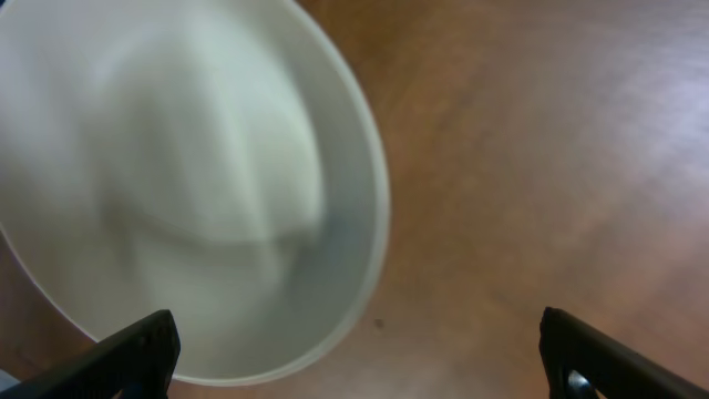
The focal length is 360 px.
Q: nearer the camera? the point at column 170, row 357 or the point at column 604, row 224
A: It looks like the point at column 170, row 357 is nearer.
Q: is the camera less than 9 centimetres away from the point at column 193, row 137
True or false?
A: false
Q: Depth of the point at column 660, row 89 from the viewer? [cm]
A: 15 centimetres from the camera.
